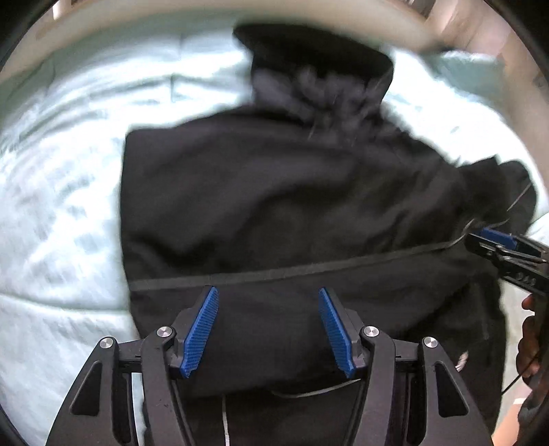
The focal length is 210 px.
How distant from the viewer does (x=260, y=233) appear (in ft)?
0.542

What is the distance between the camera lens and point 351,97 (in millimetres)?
243

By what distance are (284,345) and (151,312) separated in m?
0.098

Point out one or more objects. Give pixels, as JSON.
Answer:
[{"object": "bed", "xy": [51, 206]}]

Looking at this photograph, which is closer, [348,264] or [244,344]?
[244,344]

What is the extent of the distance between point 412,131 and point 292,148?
278 millimetres

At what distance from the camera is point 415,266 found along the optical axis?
19.0 centimetres

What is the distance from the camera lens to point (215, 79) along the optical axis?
23.5 cm

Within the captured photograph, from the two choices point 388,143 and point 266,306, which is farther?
point 388,143

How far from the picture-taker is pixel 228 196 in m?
0.163

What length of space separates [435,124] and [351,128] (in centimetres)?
30.6

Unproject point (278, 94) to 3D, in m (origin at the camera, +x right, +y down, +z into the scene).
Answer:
(0.008, -0.161, 0.208)

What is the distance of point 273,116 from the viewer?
20.5 cm

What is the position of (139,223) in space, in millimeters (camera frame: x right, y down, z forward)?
(-101, -8, 141)

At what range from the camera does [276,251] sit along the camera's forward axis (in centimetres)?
16.6

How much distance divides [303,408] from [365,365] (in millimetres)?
108

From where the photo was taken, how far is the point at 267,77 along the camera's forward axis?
221 mm

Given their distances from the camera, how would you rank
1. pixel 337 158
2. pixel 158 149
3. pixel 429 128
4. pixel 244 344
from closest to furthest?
pixel 244 344
pixel 158 149
pixel 337 158
pixel 429 128
